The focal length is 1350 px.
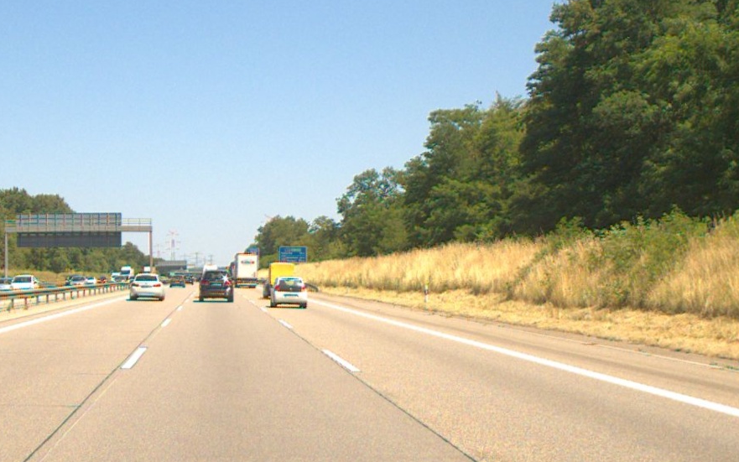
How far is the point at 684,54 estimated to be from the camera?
70.3 meters

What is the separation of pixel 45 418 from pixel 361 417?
3.37 m

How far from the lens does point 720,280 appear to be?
34425mm

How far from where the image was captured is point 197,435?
506 inches

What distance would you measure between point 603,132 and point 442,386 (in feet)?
207

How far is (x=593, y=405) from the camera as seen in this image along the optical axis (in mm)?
16575

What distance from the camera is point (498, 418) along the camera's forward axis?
582 inches

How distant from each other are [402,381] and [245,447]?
8.07m

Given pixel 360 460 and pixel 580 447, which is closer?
pixel 360 460

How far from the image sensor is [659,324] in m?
35.4

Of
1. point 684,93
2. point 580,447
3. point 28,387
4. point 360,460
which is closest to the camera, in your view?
point 360,460

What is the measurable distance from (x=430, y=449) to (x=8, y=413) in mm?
4898

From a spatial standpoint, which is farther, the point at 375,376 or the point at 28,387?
the point at 375,376

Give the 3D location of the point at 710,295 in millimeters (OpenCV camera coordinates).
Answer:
(8399, 1528, 34395)

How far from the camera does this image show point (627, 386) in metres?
19.8

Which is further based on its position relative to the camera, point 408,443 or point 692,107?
point 692,107

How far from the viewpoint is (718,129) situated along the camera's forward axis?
2831 inches

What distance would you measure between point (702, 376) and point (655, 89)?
173ft

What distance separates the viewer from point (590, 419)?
14889 mm

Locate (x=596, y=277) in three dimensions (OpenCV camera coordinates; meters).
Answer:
(7.41, 1.47, 45.25)

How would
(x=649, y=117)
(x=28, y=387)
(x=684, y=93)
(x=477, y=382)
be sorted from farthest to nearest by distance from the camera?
(x=649, y=117)
(x=684, y=93)
(x=477, y=382)
(x=28, y=387)

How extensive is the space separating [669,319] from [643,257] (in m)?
6.62

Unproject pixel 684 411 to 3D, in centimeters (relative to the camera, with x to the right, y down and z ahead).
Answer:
(364, 201, 1612)
